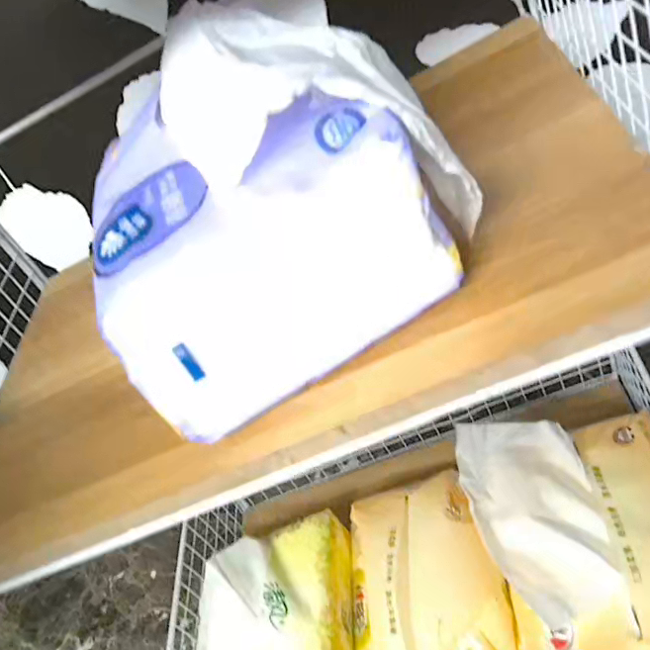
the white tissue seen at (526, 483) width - 6.2 cm
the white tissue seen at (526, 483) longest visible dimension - 10.5 cm
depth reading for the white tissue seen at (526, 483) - 35.5 cm
